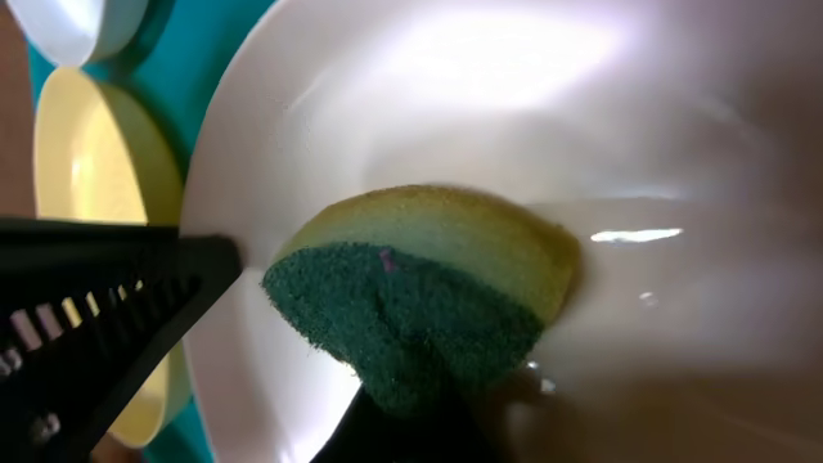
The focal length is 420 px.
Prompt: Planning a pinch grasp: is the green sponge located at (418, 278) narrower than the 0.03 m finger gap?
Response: No

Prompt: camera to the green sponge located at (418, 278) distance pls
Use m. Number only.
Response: 0.071

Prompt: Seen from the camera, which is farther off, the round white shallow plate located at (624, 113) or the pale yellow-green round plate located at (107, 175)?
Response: pale yellow-green round plate

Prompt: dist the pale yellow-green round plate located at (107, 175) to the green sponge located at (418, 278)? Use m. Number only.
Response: 0.236

